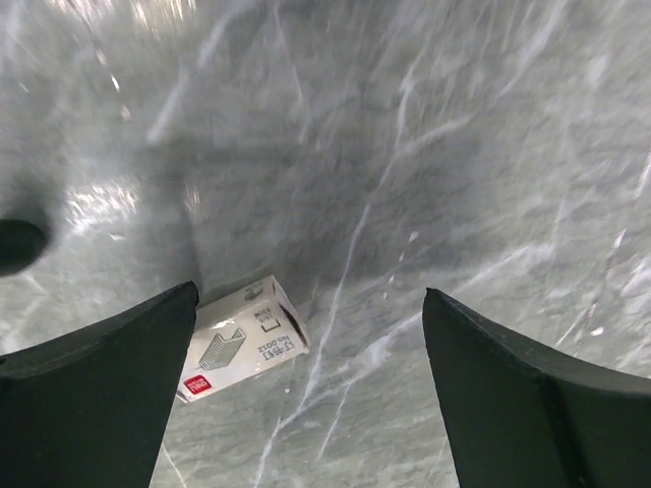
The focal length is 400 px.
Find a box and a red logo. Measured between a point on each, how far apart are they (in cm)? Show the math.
Box: pixel (249, 330), depth ≈ 15.0 cm
Red logo: pixel (197, 383), depth ≈ 15.7 cm
Difference in the image plane ≈ 3.2 cm
Depth difference = 15.7 - 15.0 = 0.7 cm
Straight-line distance = √(difference in the image plane² + depth difference²) = √(3.2² + 0.7²) = 3.3 cm
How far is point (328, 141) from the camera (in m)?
0.137
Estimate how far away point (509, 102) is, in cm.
14.1
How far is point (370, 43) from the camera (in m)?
0.125
